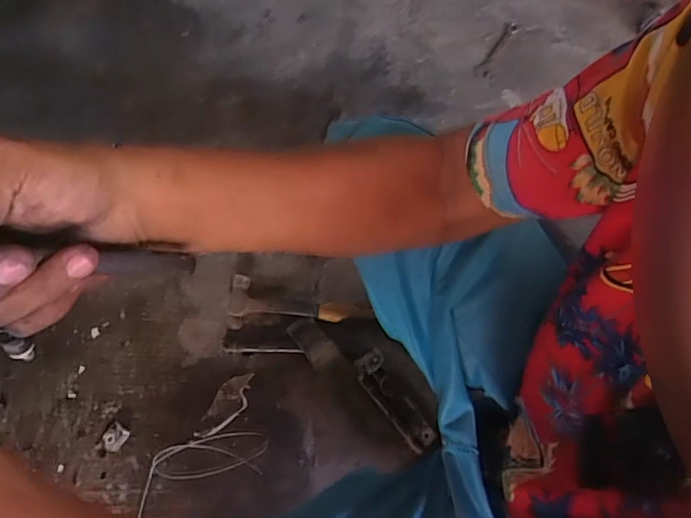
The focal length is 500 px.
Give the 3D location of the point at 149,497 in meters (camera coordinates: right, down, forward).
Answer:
(-0.296, 0.360, 0.753)

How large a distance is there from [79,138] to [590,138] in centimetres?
112.5

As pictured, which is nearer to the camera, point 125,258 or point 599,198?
point 125,258

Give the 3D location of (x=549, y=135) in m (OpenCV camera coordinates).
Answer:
(0.128, -0.077, 0.314)

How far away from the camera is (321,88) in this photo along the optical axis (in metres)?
1.13

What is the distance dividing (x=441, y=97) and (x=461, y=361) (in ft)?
2.72

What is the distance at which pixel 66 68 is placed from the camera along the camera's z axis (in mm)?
1061

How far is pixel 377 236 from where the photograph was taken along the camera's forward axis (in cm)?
38.4

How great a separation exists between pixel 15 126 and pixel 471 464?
1.12 m

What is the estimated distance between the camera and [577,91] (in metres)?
0.32

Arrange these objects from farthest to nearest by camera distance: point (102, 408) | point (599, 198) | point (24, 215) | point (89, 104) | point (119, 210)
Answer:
point (89, 104), point (102, 408), point (599, 198), point (119, 210), point (24, 215)

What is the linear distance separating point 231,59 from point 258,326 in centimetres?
63.8

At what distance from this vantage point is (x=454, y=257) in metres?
0.48

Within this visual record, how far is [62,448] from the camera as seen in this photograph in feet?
2.54

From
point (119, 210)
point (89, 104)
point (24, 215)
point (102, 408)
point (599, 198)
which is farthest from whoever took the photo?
point (89, 104)

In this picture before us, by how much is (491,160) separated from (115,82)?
100.3cm

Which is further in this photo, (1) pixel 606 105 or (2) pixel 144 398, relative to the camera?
(2) pixel 144 398

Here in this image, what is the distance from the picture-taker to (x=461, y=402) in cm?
49.8

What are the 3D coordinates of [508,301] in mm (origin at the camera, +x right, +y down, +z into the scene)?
(160, 42, 492)

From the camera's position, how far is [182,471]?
0.76m

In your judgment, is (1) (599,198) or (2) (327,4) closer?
(1) (599,198)

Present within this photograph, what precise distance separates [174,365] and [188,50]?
0.70m

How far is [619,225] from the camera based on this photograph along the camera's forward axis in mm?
319
